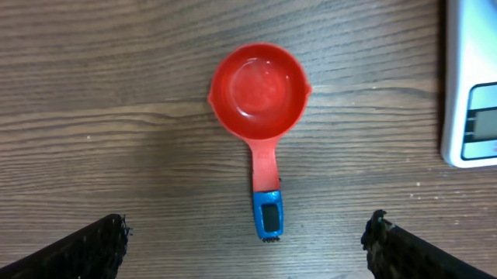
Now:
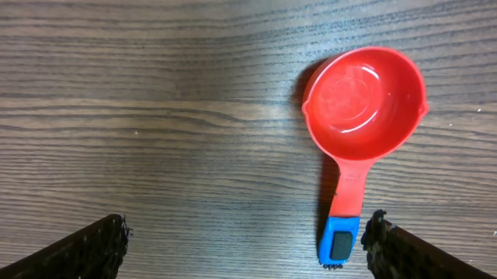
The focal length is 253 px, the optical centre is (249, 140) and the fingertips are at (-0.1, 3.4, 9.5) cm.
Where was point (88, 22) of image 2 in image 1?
[39, 50]
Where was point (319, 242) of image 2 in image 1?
[255, 218]
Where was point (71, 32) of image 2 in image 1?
[26, 59]
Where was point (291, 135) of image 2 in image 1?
[217, 125]
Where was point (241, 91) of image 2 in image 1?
[169, 93]
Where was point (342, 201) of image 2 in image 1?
[260, 176]
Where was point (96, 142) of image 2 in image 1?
[56, 148]
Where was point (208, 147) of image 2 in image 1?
[149, 143]
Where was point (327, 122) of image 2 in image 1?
[239, 111]
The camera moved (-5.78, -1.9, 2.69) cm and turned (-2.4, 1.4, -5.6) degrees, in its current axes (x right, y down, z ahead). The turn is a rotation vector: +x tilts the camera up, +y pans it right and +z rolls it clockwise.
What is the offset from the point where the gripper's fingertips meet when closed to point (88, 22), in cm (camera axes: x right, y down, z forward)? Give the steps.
Same point in image 1: (39, 50)
Lens distortion: small
With the camera's turn undone = (39, 50) rotated by (2.4, -1.4, 5.6) degrees = (35, 15)
Shift in x = 35 − 88 = -53 px
Pixels from centre = 35 − 249 = -214 px
Depth = (focal length × move right − pixels from centre × move ahead) / shift = (253 × (-5.78) − (-214) × 2.69) / (-53) = (-1462.34 − (-575.66)) / (-53) = -886.68 / (-53) = 16.7 cm
Right of the camera = (x − centre x) × depth / focal length = (88 − 249) × 16.7 / 253 = -10.6 cm
Down from the camera = (y − centre y) × depth / focal length = (22 − 140) × 16.7 / 253 = -7.8 cm
Offset = (right, down, depth) − fingertips = (-10.6, -7.8, 16.7) − (-0.1, 3.4, 9.5) = (-10.5, -11.2, 7.2) cm
Between the fingers? no
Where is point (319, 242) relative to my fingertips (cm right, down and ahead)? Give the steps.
Same point in image 1: (255, 218)
Lens distortion: small
With the camera's turn undone = (255, 218) rotated by (2.4, -1.4, 5.6) degrees = (242, 206)
Shift in x = 242 − 319 = -77 px
Pixels from centre = 242 − 249 = -7 px
Depth = (focal length × move right − pixels from centre × move ahead) / shift = (253 × (-5.78) − (-7) × 2.69) / (-77) = (-1462.34 − (-18.83)) / (-77) = -1443.51 / (-77) = 18.7 cm
Right of the camera ≈ 5.2 cm
Down from the camera ≈ 7.7 cm
Offset = (right, down, depth) − fingertips = (5.2, 7.7, 18.7) − (-0.1, 3.4, 9.5) = (5.3, 4.3, 9.2) cm
Between the fingers? no
